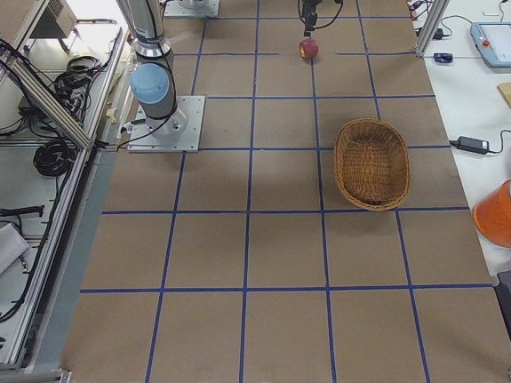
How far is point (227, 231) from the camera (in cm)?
103.1
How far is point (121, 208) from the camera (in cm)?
106.9
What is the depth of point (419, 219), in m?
1.042
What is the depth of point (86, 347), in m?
0.873
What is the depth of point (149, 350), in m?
0.872
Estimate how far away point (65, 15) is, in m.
2.254
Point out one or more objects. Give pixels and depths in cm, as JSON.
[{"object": "woven wicker basket", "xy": [372, 164], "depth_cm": 112.4}, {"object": "black power adapter", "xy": [462, 142], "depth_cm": 126.4}]
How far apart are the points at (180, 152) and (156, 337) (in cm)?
58.8
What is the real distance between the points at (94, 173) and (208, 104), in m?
1.206
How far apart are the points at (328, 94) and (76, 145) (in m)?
1.548
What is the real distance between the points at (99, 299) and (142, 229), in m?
0.222
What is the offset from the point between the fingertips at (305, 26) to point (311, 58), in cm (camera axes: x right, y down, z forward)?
4.4, 3.0, 25.2
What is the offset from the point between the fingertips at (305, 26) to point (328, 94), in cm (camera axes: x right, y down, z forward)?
10.3, 20.4, 16.0
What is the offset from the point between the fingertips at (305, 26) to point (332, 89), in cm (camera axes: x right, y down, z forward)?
12.3, 17.9, 17.7
